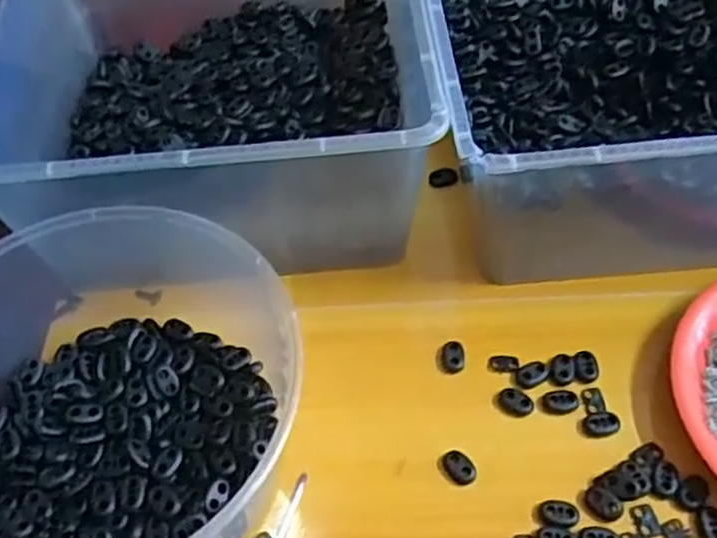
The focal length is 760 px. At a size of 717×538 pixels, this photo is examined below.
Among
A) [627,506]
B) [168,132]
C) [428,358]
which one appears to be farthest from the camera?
[168,132]

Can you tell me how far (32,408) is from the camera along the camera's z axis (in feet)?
1.528

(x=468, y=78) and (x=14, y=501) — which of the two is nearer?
(x=14, y=501)

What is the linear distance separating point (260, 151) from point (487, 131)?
7.41 inches

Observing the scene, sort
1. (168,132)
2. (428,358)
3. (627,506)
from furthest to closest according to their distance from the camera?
(168,132), (428,358), (627,506)

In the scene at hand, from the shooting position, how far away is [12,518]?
43.5 cm

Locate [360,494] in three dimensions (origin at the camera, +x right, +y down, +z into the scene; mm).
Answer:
(1, 134, 454)

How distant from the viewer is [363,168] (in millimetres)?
523

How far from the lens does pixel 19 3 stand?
1.849ft

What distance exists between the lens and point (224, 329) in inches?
20.29

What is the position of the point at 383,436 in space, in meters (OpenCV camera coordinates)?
(0.015, 0.103, 0.472)

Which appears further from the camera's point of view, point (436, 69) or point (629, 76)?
point (629, 76)

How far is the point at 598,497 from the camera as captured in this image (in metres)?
0.434

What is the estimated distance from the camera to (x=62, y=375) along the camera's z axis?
1.581 ft

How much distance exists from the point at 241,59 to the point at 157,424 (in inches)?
12.35

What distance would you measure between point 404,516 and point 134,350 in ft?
0.661

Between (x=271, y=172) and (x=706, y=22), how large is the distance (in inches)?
13.76

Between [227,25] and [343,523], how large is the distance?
433 mm

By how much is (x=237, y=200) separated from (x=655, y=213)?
28.8 cm

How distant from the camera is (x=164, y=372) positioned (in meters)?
0.484

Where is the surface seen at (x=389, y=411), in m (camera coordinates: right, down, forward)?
(0.020, 0.090, 0.481)

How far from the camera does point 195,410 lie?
47.3 cm

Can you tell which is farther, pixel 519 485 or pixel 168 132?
pixel 168 132
